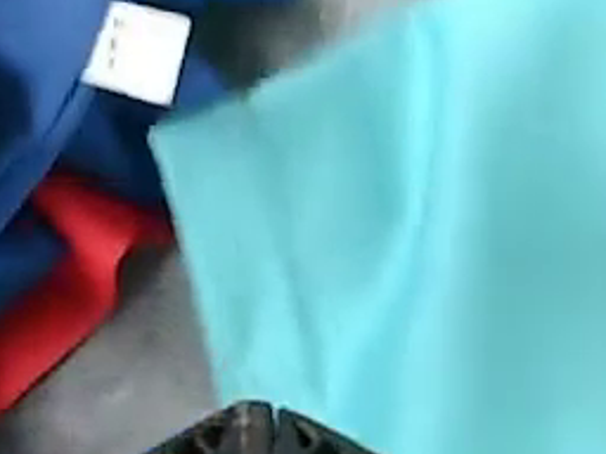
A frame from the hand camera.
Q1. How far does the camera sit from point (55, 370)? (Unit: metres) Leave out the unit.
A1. 0.218

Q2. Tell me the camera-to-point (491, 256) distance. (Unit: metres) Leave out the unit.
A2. 0.199

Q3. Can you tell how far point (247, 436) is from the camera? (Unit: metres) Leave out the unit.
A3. 0.123

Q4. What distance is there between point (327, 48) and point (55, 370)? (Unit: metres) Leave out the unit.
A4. 0.084

